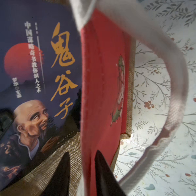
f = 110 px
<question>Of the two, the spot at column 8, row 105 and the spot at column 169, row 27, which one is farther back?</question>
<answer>the spot at column 169, row 27</answer>
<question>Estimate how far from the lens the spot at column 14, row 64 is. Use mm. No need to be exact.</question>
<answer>approx. 89 mm</answer>
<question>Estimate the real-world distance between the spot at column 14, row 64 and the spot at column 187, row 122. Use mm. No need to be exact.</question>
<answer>approx. 305 mm</answer>
